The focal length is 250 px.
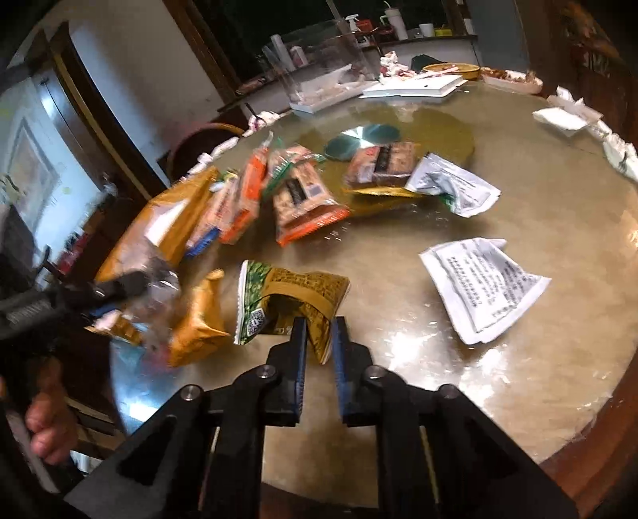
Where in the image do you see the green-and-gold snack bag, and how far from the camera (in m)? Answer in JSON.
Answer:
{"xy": [293, 298], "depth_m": 0.128}

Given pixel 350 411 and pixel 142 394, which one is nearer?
pixel 350 411

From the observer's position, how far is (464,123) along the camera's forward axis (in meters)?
0.302

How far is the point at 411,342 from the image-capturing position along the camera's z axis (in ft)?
0.527

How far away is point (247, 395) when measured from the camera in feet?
0.211

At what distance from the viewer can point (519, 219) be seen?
0.572ft

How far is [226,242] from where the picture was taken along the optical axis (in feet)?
0.835

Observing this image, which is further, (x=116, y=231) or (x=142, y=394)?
(x=116, y=231)

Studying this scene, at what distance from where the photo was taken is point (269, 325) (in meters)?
0.135

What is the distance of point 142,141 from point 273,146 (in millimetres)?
1812

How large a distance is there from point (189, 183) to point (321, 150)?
0.849ft

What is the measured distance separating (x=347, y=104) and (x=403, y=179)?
0.445 meters

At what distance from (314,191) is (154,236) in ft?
1.192

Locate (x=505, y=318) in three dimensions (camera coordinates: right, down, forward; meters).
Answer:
(0.099, 0.029, 0.097)

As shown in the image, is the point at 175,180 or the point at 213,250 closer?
the point at 213,250

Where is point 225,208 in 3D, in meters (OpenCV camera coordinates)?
(-0.107, -0.064, 0.270)

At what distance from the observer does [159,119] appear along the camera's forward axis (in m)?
1.273

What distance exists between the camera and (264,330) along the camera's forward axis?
13.5 centimetres
